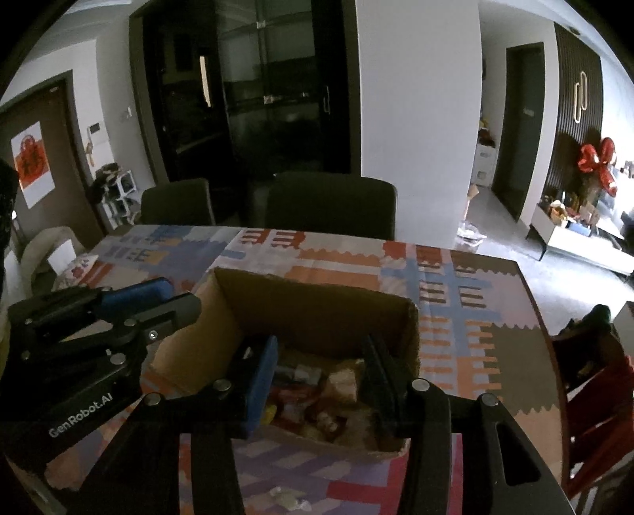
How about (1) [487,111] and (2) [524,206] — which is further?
(1) [487,111]

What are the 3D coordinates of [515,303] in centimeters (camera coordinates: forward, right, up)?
(38.3, 40.2, -6.3)

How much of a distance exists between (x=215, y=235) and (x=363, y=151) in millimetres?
877

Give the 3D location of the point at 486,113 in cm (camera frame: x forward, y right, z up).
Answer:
(231.5, 236.1, 227.3)

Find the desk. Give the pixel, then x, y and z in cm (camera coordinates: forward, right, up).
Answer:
(456, 309), at (39.3, 24.6, -6.7)

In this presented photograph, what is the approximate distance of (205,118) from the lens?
1261 mm

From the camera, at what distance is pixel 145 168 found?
1447mm

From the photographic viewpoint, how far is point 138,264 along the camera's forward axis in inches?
22.17

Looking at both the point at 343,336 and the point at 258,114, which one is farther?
the point at 258,114

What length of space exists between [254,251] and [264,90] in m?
1.120

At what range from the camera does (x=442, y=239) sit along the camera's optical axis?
4.419 feet

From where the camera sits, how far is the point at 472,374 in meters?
0.295

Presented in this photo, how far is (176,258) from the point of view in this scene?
0.562m

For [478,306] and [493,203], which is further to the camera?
[493,203]

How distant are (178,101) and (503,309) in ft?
6.667

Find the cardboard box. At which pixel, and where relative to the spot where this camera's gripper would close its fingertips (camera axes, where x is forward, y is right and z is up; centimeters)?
(317, 301), offset (13.1, -0.4, 0.6)

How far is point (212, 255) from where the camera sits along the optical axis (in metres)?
0.556

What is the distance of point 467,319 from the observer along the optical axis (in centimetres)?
37.4

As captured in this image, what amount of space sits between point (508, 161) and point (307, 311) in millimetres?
3361
